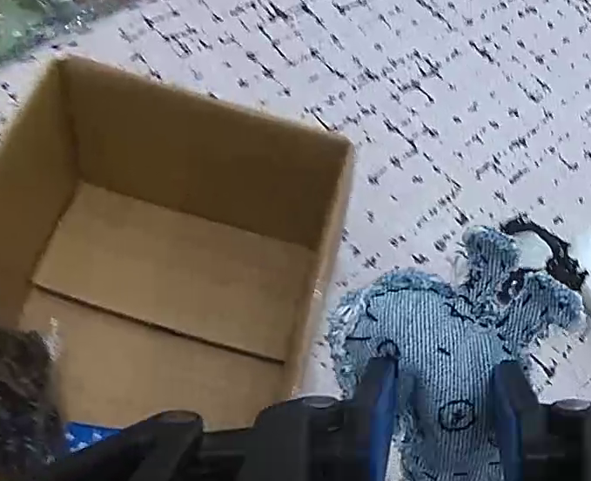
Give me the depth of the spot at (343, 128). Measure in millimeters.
About 413 millimeters.
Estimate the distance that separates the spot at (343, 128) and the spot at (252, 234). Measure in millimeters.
Looks like 100 millimeters.
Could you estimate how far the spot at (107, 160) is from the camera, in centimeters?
Estimated at 34.4 centimeters.
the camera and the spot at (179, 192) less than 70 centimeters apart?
yes
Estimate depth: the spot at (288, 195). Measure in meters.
Close to 0.329 meters.
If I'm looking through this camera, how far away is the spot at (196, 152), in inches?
About 12.6 inches.
